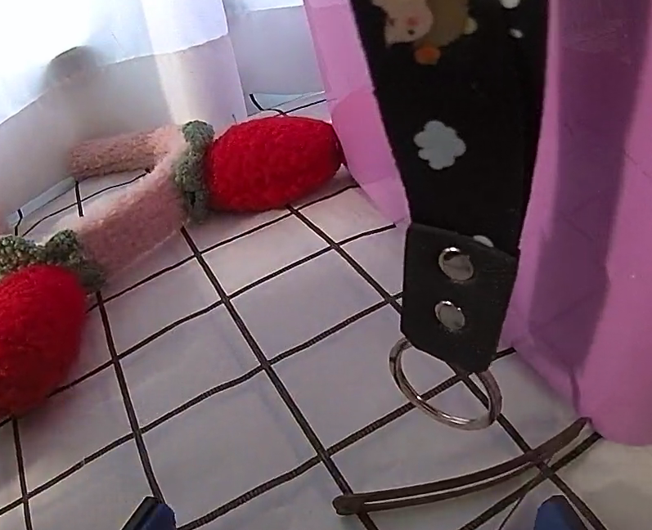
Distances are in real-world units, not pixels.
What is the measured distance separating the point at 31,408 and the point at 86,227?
7.2cm

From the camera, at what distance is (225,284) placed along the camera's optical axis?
7.17 inches

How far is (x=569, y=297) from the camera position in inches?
3.99

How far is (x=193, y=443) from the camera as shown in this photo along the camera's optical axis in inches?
4.99

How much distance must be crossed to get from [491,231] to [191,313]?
0.126 metres

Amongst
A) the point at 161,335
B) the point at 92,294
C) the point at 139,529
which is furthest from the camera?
the point at 92,294

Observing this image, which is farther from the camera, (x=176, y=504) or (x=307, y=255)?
(x=307, y=255)

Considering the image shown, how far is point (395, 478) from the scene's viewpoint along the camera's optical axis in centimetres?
10.9

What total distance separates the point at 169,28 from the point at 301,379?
0.669ft

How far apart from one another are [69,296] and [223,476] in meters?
0.090

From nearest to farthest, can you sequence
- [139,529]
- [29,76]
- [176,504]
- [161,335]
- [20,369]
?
[139,529], [176,504], [20,369], [161,335], [29,76]

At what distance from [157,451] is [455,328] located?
9.1 cm

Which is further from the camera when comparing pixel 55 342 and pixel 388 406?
pixel 55 342

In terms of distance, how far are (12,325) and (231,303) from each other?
0.250 feet

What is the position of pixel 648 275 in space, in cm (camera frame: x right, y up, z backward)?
(5.7, 0.1, -7.7)

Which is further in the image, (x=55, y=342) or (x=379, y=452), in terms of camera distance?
(x=55, y=342)

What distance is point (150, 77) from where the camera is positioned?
267 mm

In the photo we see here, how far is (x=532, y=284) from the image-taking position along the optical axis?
0.371 ft

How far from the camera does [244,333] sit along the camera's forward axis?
15.9 centimetres

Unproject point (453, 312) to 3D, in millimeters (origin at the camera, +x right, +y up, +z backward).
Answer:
(21, -7, -81)

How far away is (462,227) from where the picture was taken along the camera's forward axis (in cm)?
7.2

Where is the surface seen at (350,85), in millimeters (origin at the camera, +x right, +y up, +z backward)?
(8, 67, -177)

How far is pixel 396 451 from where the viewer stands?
115mm
